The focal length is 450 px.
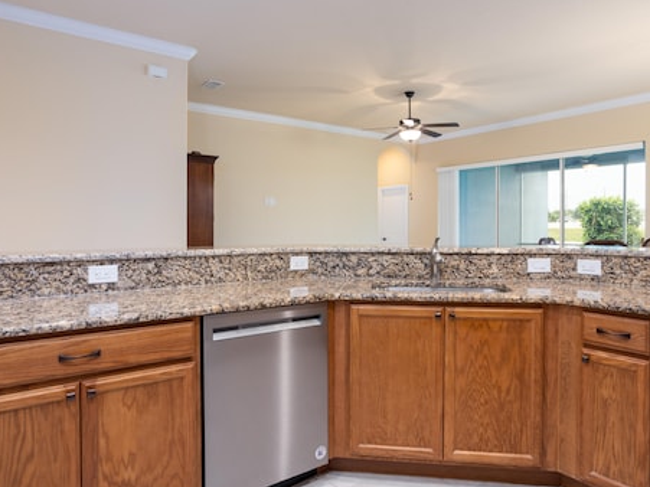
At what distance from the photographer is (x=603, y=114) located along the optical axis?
5.71 metres

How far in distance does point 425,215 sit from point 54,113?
5.96 metres

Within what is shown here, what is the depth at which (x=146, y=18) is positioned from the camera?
3.34 meters

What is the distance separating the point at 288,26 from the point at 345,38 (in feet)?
1.58

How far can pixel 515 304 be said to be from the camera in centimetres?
198

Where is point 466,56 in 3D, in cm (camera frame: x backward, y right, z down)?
(-410, 130, -171)

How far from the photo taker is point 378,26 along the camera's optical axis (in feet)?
11.4

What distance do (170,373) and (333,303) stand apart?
756mm

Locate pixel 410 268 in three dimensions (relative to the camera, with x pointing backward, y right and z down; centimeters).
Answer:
(-256, 48, 14)

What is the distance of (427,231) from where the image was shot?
792cm

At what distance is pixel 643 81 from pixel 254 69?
412 cm

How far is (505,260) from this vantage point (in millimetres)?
2452

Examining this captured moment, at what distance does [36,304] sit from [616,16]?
406cm

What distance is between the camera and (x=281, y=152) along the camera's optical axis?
6487mm

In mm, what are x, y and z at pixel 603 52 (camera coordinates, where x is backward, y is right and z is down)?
(-3974, 2481, -1703)

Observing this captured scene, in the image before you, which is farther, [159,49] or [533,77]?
[533,77]

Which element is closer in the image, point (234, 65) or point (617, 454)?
point (617, 454)

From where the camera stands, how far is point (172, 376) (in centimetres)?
169

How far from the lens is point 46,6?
315 cm

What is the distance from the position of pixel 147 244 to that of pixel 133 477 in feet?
8.16

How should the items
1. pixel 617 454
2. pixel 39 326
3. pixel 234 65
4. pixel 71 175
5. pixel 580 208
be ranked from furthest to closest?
pixel 580 208 > pixel 234 65 > pixel 71 175 > pixel 617 454 > pixel 39 326

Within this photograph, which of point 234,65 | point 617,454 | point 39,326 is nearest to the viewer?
point 39,326

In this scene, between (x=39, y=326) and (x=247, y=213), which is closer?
(x=39, y=326)
